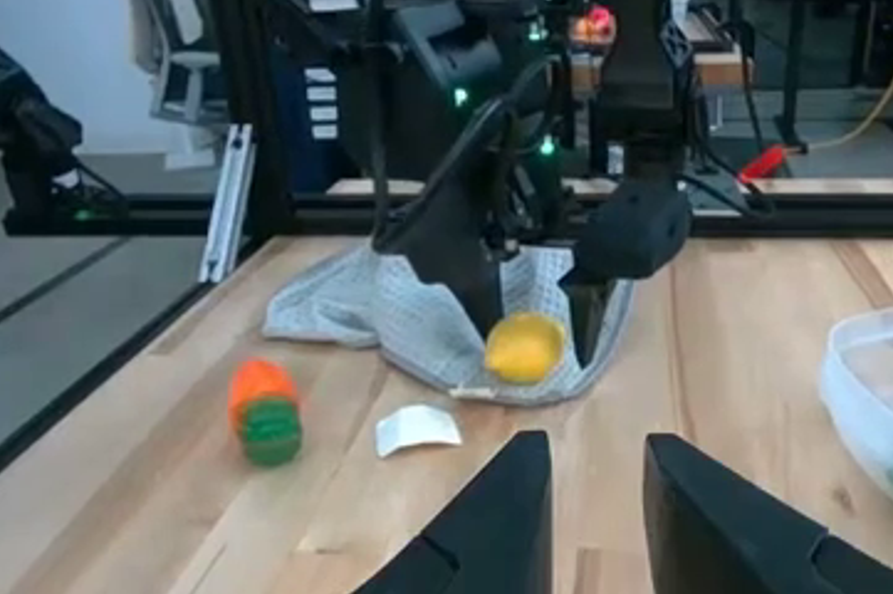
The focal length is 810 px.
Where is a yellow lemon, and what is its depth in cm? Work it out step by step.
Position in the image: (525, 347)
Edges: (486, 347), (562, 347)
Size in the image = 562 - 486 = 76 px
Actual size ≈ 4.7 cm
Depth = focal length * actual size / size in the image = 810 * 4.7 / 76 = 50.1 cm
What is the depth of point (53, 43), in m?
3.593
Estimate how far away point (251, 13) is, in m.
0.695
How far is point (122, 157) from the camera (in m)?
3.716
